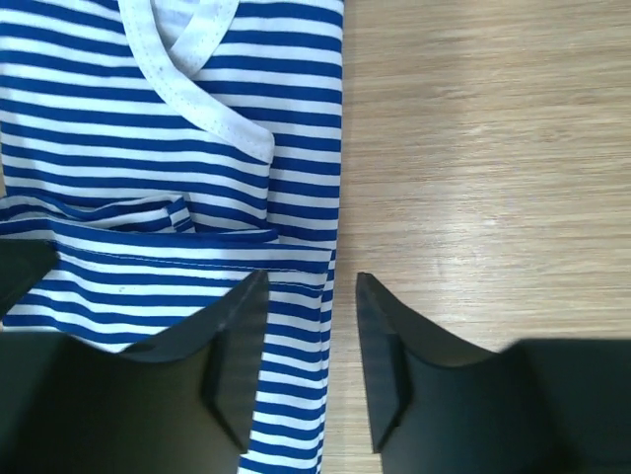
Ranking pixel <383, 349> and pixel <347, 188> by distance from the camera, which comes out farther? Pixel <347, 188>.
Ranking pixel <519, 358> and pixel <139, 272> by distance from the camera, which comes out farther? Pixel <139, 272>.
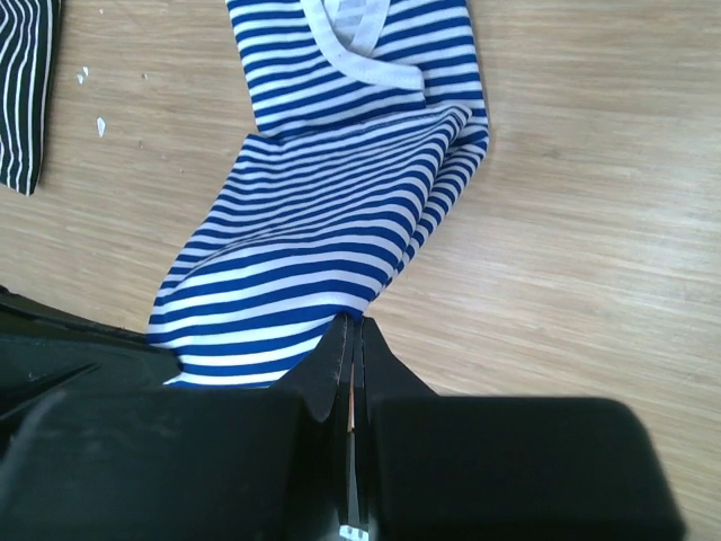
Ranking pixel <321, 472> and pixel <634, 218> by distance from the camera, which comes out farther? Pixel <634, 218>.
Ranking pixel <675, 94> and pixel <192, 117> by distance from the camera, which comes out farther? Pixel <192, 117>.
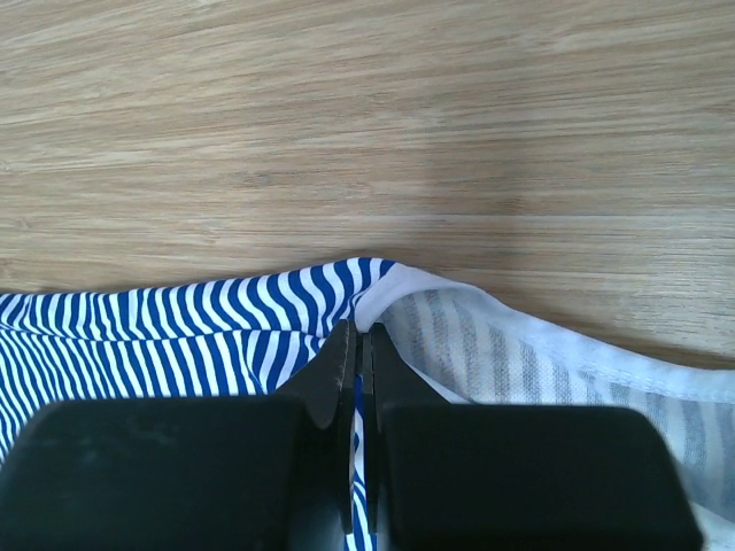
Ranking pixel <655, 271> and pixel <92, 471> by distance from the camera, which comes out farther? Pixel <655, 271>.
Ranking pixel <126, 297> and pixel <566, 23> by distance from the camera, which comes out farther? Pixel <126, 297>.
